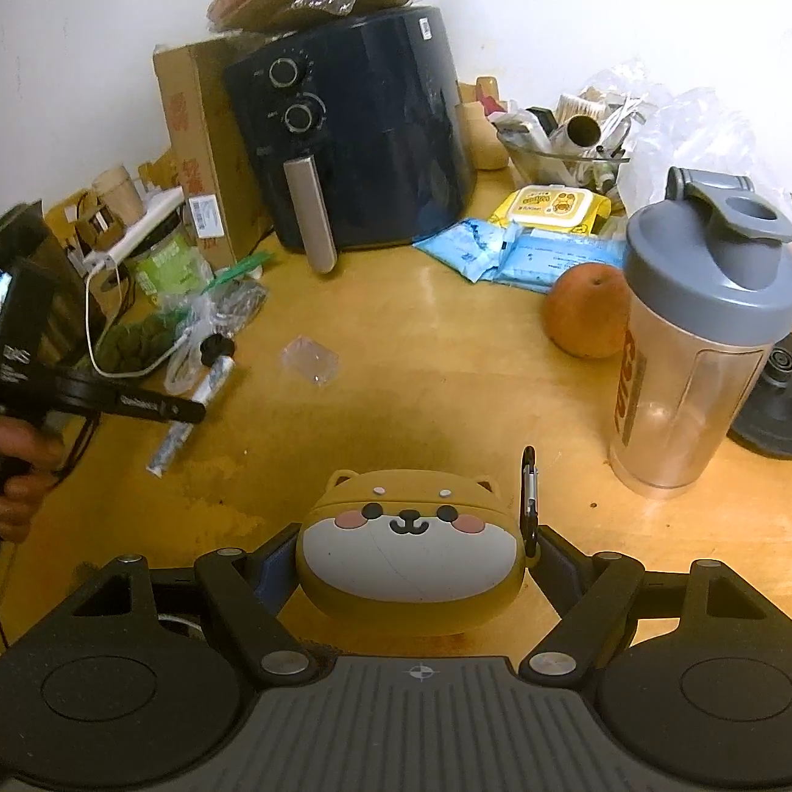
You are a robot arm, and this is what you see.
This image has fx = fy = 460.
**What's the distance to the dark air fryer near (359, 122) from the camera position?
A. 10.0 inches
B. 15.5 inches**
B. 15.5 inches

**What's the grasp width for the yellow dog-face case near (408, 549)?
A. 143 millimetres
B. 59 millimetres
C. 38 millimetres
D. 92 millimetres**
B. 59 millimetres

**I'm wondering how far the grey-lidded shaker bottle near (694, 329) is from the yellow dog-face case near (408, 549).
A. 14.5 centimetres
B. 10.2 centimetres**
A. 14.5 centimetres

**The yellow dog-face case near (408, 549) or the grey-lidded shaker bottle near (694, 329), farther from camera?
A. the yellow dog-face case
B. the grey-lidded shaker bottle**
B. the grey-lidded shaker bottle

